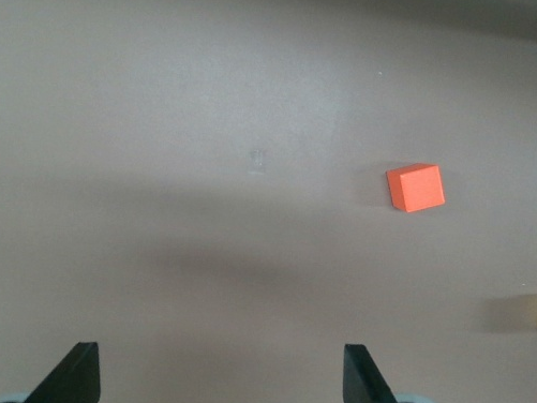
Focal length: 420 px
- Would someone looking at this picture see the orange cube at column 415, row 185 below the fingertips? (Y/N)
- N.
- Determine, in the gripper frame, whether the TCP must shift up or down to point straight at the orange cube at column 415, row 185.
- For pointing at the orange cube at column 415, row 185, the required vertical shift in the tool frame is up.
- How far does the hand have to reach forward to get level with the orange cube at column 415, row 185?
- Moving straight along its axis, the tool tip reaches the level of the orange cube at column 415, row 185 after 35.1 centimetres.
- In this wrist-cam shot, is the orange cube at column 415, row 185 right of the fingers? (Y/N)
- Y
